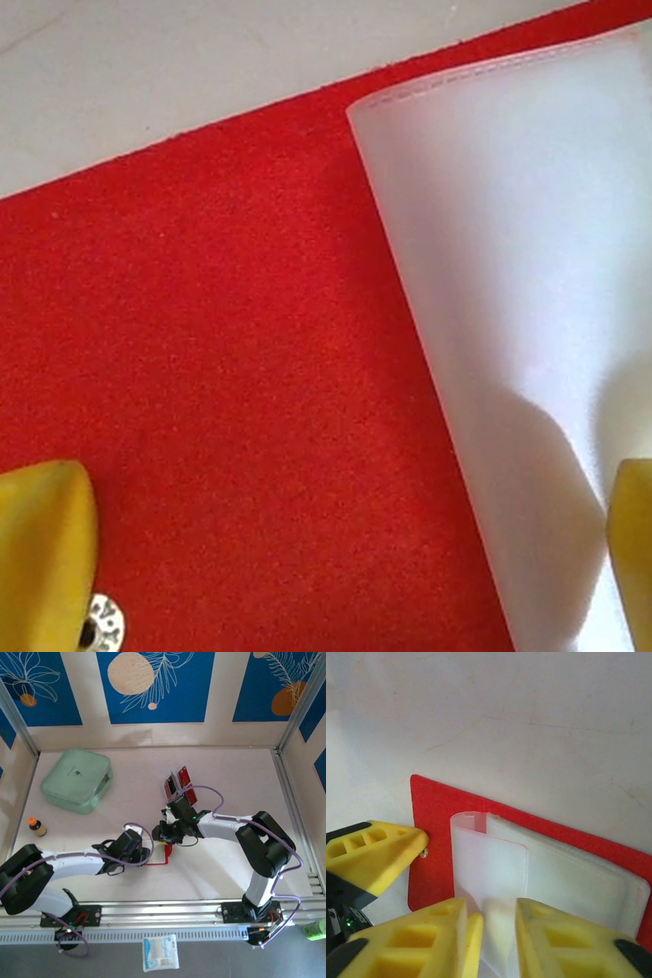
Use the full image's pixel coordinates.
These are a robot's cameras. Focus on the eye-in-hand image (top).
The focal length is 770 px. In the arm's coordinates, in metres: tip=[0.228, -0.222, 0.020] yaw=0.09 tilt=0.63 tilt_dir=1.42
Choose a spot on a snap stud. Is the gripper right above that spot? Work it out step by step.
Snap stud: pixel (100, 637)
Spot straight below the gripper: (343, 491)
Offset right in the picture ≈ -0.030 m
Offset up in the picture ≈ -0.016 m
Picture right, in the arm's axes = (cos(yaw), sin(yaw)) = (cos(0.09), sin(0.09)) = (0.996, 0.090)
Picture up, in the arm's axes = (-sin(yaw), cos(yaw)) = (-0.090, 0.996)
Move = offset right * picture right + offset up * picture up = -0.030 * (0.996, 0.090) + (-0.016) * (-0.090, 0.996) = (-0.028, -0.019) m
New position = tip + move = (0.228, -0.222) + (-0.028, -0.019) = (0.200, -0.241) m
Length of the move = sqrt((-0.028)^2 + (-0.019)^2) = 0.034 m
Lined up (within 0.02 m)? 0.034 >= 0.02, so no
